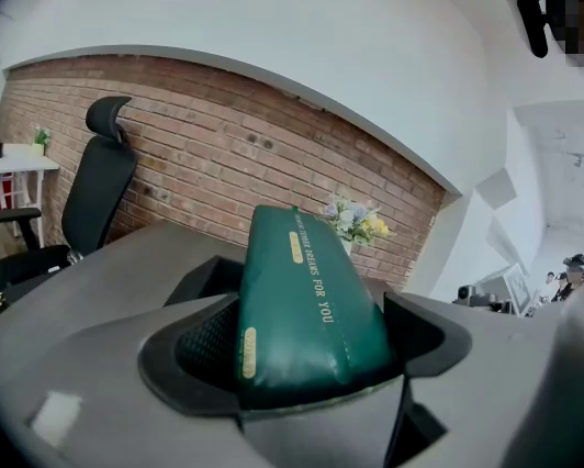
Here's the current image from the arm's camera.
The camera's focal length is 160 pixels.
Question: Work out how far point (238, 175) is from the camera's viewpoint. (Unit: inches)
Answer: The depth is 25.0in.

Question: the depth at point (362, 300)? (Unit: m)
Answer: 0.090m from the camera.

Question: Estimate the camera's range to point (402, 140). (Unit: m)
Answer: Its depth is about 0.517m.

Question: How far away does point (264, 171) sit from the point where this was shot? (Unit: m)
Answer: It's roughly 0.642m from the lens.

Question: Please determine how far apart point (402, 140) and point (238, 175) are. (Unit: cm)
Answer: approx 68.4cm

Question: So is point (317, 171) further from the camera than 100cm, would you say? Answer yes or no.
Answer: no

